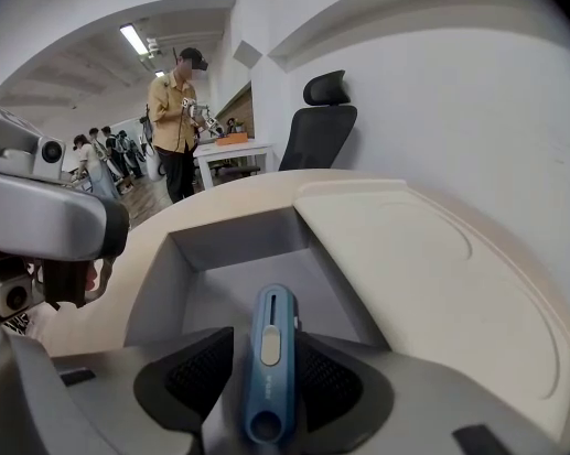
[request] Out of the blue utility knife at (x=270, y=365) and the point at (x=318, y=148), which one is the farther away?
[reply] The point at (x=318, y=148)
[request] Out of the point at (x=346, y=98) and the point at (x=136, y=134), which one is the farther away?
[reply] The point at (x=136, y=134)
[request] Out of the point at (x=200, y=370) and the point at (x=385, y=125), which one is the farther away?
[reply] The point at (x=385, y=125)
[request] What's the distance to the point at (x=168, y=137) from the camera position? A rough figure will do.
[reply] About 116 centimeters
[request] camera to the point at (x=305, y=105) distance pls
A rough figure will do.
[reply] About 111 centimeters
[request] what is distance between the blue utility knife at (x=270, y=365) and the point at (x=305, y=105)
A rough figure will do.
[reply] About 143 centimeters
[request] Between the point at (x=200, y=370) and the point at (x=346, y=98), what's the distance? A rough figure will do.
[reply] About 102 centimeters
